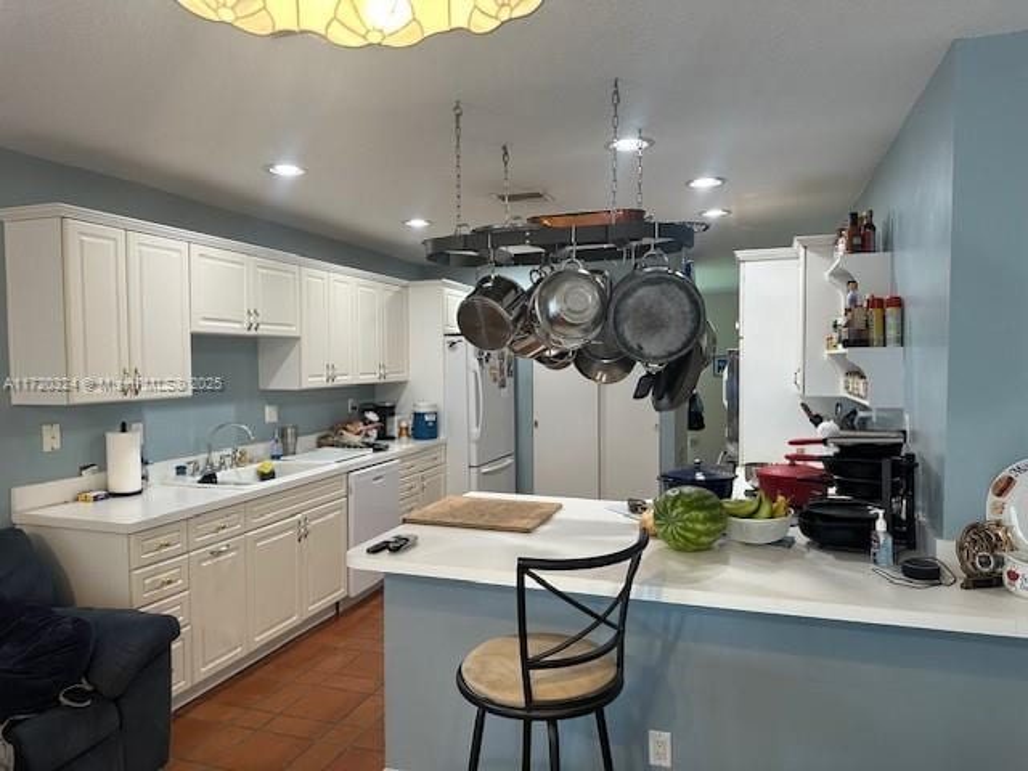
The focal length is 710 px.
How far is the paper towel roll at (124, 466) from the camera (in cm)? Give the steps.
Endpoints: (123, 430), (124, 495)
Physical span ≈ 29.6 cm
Span in pixels = √((124 − 123)² + (495 − 430)²) = 65 px
Distance from the camera = focal length × physical span ÷ span in pixels = 710 × 29.6 ÷ 65 = 323.3 cm
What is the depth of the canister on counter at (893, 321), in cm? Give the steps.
Endpoints: (894, 295), (894, 346)
Physical span ≈ 18.4 cm
Span in pixels = 346 − 295 = 51 px
Distance from the camera = focal length × physical span ÷ span in pixels = 710 × 18.4 ÷ 51 = 256.2 cm
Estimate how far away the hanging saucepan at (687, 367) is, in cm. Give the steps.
Endpoints: (717, 341), (652, 406)
Physical span ≈ 33.8 cm
Span in pixels = √((717 − 652)² + (406 − 341)²) = 92 px
Distance from the camera = focal length × physical span ÷ span in pixels = 710 × 33.8 ÷ 92 = 260.8 cm
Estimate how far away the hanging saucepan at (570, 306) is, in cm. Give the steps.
Endpoints: (570, 262), (570, 351)
Physical span ≈ 31.1 cm
Span in pixels = 351 − 262 = 89 px
Distance from the camera = focal length × physical span ÷ span in pixels = 710 × 31.1 ÷ 89 = 248.1 cm
